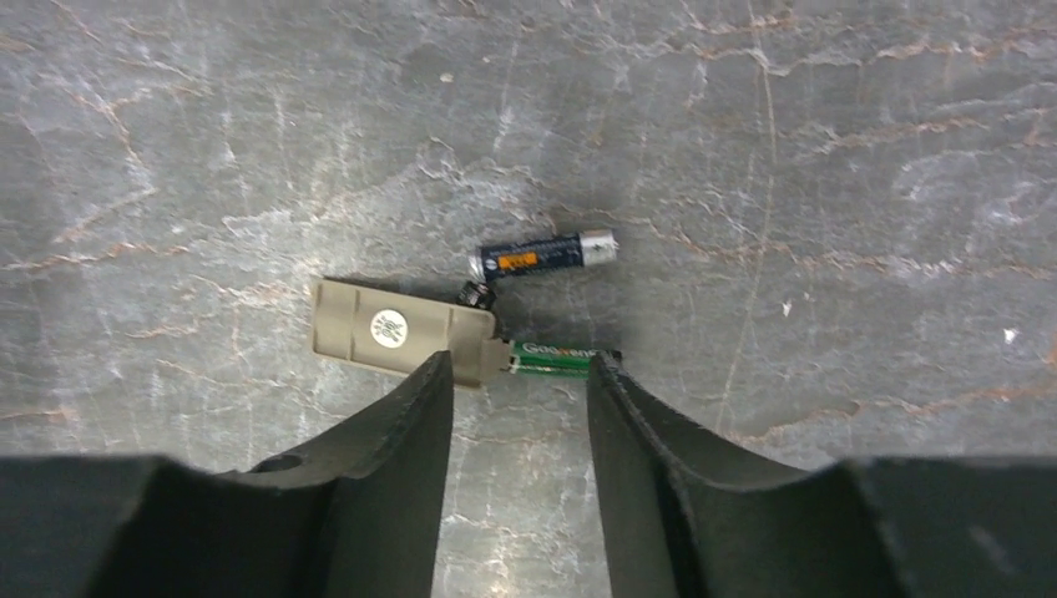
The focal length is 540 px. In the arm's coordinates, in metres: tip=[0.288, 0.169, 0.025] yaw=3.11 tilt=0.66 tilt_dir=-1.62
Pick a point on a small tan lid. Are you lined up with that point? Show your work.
Small tan lid: pixel (379, 329)
Where the gripper would land, going straight down: (519, 350)
Offset right in the picture ≈ -0.043 m
Offset up in the picture ≈ 0.006 m
Picture right, in the arm's axes = (cos(yaw), sin(yaw)) = (cos(3.11), sin(3.11)) = (-1.000, 0.032)
Picture up, in the arm's axes = (-sin(yaw), cos(yaw)) = (-0.032, -1.000)
Move = offset right × picture right + offset up × picture up = -0.043 × (-1.000, 0.032) + 0.006 × (-0.032, -1.000) = (0.043, -0.007) m
New position = tip + move = (0.288, 0.169) + (0.043, -0.007) = (0.331, 0.162) m
Length of the move = √(0.043² + (-0.007)²) = 0.044 m
Lined up (within 0.02 m)? 0.044 ≥ 0.02, so no
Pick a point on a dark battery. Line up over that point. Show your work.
Dark battery: pixel (577, 249)
Where the gripper would land, going straight down: (519, 350)
Offset right in the picture ≈ 0.016 m
Offset up in the picture ≈ 0.031 m
Picture right, in the arm's axes = (cos(yaw), sin(yaw)) = (cos(3.11), sin(3.11)) = (-1.000, 0.032)
Picture up, in the arm's axes = (-sin(yaw), cos(yaw)) = (-0.032, -1.000)
Move = offset right × picture right + offset up × picture up = 0.016 × (-1.000, 0.032) + 0.031 × (-0.032, -1.000) = (-0.017, -0.030) m
New position = tip + move = (0.288, 0.169) + (-0.017, -0.030) = (0.271, 0.139) m
Length of the move = √((-0.017)² + (-0.030)²) = 0.034 m
Lined up already (within 0.02 m)? 0.034 ≥ 0.02, so no
